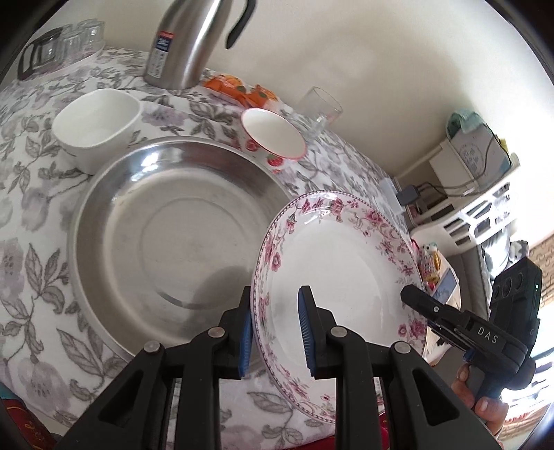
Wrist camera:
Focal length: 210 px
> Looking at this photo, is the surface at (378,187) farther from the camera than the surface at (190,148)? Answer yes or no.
yes
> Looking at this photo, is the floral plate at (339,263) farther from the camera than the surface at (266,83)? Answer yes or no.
no
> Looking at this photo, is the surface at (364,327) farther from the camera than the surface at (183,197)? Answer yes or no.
no
